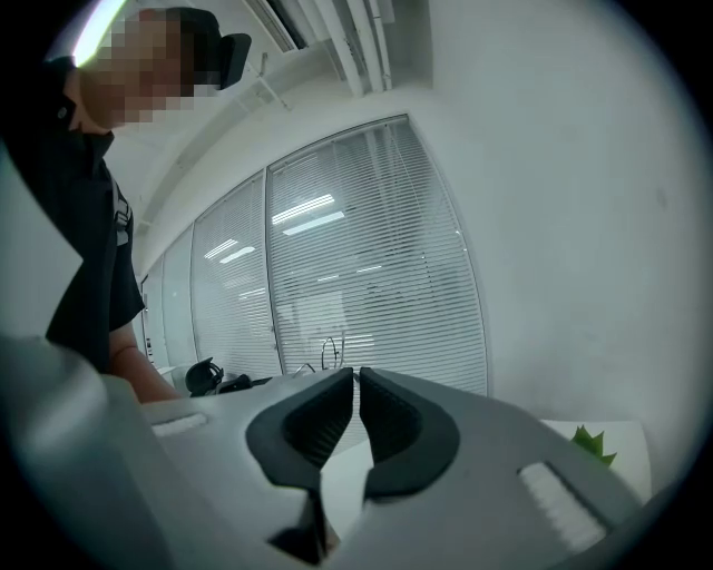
How far does the surface at <404, 248> lie from the point of view of this shot? Give it in centimetres. Leave out the unit. 77.9
What's the camera depth reading for the surface at <468, 257>? Give it in centimetres. Leave out the unit. 68.4
Is the surface at <273, 192> less than 200 cm away from where the picture was taken? Yes or no? yes
Is it the surface at <238, 266> or the surface at <426, 224> that's farther from the camera? surface at <238, 266>
From the camera's point of view, is the surface at <291, 264> more than 50 cm away? Yes or no? yes
